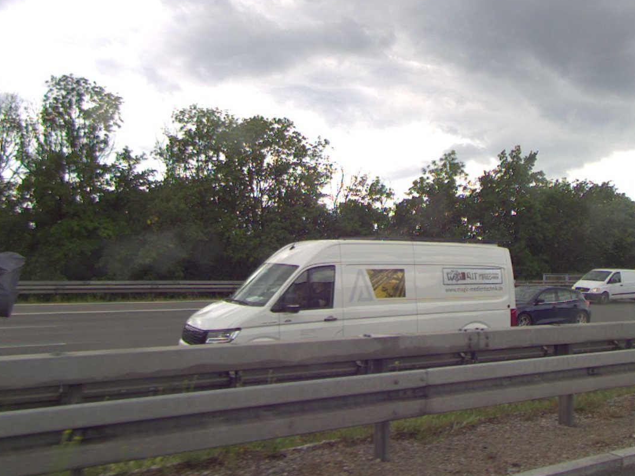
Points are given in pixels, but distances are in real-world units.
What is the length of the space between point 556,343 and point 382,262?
562 cm

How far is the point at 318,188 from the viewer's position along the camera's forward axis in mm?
59784

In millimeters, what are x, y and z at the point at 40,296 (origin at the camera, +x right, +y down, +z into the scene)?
(-5636, 1149, 12124)

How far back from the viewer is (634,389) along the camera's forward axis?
6.26 meters

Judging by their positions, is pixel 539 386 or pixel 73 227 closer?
pixel 539 386

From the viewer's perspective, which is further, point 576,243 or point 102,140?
point 102,140

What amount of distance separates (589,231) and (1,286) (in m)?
55.2

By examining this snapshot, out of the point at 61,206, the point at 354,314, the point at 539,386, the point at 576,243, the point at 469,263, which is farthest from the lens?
the point at 576,243

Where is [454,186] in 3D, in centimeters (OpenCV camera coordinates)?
(1391, -501, 5817)

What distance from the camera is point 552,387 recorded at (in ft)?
15.0

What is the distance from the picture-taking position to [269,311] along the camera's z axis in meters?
9.42

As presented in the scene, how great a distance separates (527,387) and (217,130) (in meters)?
53.3

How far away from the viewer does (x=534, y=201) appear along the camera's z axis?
47749 millimetres

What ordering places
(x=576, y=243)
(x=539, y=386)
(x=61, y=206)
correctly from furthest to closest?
(x=576, y=243), (x=61, y=206), (x=539, y=386)

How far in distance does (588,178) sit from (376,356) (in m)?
64.5

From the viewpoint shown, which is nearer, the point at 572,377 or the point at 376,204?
the point at 572,377

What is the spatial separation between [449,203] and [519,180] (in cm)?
772

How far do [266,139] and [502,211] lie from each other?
22841mm

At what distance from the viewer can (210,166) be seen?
2444 inches

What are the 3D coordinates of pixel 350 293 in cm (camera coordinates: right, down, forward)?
(59, 94, 1015)

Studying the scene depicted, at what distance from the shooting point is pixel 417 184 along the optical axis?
190 ft

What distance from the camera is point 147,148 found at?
58.2 meters

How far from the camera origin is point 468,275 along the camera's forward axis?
11492 millimetres
